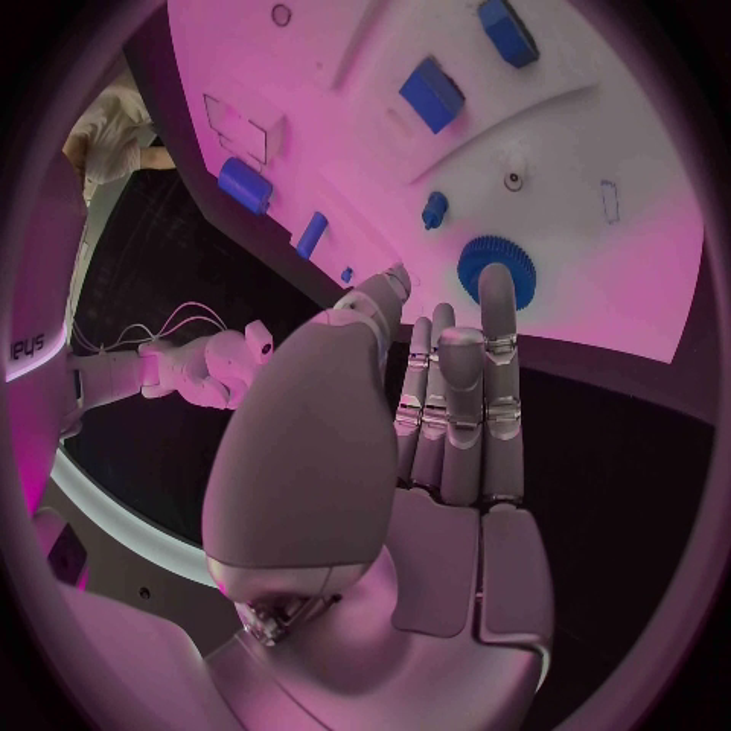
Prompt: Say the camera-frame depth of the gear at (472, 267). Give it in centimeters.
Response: Roughly 13.6 cm.

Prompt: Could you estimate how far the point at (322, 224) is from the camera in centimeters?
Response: Depth: 17.2 cm.

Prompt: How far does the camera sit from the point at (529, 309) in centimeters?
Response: 14.8 cm from the camera.

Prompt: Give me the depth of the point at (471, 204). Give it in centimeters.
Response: Its depth is about 10.6 cm.

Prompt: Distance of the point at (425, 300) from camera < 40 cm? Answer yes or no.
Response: Yes.

